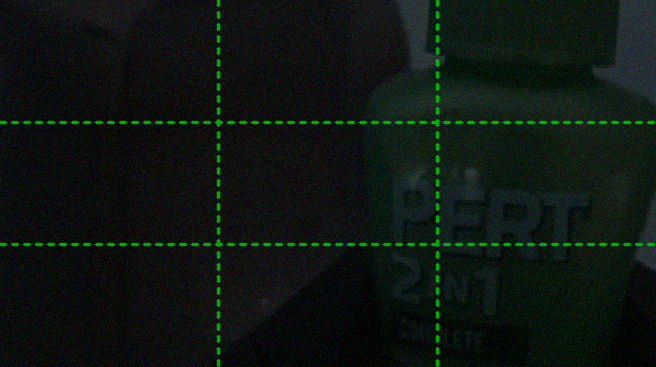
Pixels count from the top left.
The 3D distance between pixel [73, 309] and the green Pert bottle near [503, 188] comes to 24.3 cm.
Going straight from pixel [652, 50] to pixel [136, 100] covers 20.1 cm.
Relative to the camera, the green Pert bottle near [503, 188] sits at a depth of 7.8 cm.
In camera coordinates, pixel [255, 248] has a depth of 28.6 cm.
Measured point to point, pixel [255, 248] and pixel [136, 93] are 8.3 cm apart.
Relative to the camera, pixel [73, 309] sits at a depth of 28.9 cm.
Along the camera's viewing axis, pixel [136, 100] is 31.0 cm out.
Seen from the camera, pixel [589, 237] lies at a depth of 7.8 cm.
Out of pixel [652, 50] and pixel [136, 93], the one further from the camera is pixel [136, 93].
